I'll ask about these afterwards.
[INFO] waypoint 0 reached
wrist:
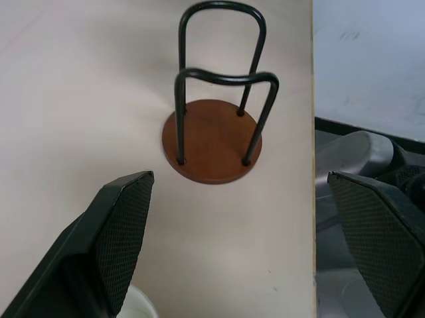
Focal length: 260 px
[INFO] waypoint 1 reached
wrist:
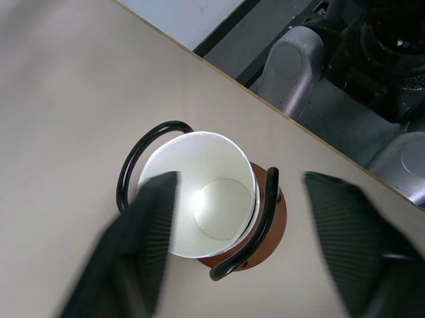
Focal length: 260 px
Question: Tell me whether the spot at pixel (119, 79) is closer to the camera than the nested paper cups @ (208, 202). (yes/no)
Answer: no

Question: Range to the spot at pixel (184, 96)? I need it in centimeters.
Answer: about 30.5 cm

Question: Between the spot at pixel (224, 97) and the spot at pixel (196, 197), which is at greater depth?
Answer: the spot at pixel (224, 97)

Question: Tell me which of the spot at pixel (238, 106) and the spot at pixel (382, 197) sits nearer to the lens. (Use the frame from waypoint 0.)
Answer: the spot at pixel (382, 197)

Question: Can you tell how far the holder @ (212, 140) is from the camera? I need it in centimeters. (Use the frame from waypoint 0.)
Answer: about 27.7 cm

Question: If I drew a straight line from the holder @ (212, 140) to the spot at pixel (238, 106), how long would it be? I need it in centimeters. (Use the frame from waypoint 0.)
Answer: about 5.6 cm

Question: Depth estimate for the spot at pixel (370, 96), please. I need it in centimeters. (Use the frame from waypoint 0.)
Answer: about 90.5 cm

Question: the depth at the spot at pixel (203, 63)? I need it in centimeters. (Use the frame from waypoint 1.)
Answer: about 31.0 cm

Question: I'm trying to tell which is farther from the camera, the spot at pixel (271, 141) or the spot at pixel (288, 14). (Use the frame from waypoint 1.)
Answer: the spot at pixel (288, 14)

